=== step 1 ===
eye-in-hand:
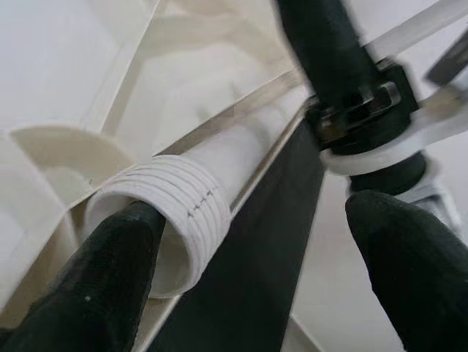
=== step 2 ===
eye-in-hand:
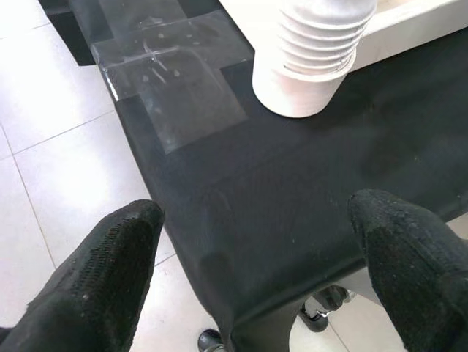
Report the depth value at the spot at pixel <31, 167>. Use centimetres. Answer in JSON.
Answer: {"result_cm": 86.5}
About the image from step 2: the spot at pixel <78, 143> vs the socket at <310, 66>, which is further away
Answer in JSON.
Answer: {"result": "spot at pixel <78, 143>"}
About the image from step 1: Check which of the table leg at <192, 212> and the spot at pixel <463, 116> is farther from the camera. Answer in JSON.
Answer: {"result": "spot at pixel <463, 116>"}
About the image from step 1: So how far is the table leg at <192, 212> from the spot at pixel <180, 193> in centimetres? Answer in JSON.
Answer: {"result_cm": 0.7}
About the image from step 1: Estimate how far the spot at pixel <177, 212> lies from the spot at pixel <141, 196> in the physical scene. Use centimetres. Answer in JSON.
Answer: {"result_cm": 1.2}
